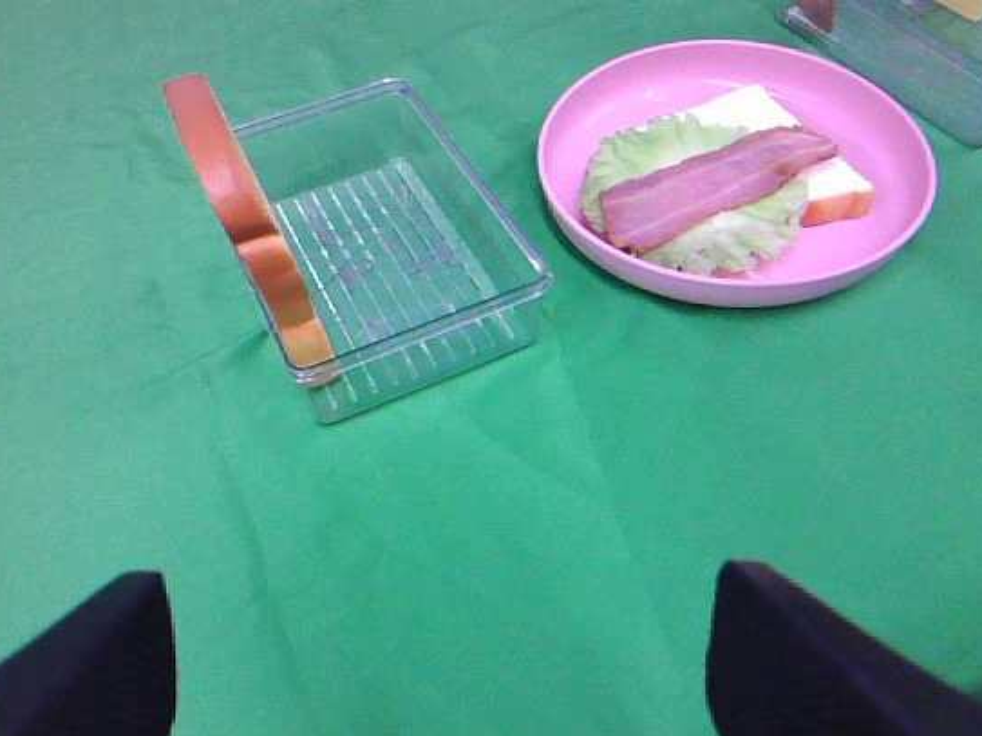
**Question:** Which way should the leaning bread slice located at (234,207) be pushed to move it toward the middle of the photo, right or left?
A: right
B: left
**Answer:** A

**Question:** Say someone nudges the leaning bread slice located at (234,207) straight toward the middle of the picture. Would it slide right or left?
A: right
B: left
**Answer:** A

